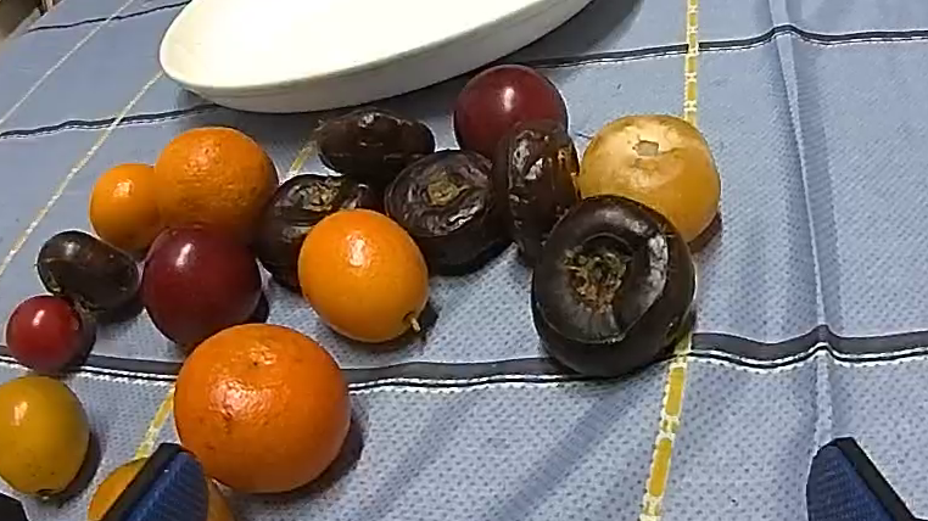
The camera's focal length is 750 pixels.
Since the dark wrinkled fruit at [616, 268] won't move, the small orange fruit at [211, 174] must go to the right in the image to meet it.
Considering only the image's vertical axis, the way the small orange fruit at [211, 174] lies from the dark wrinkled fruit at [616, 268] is up.
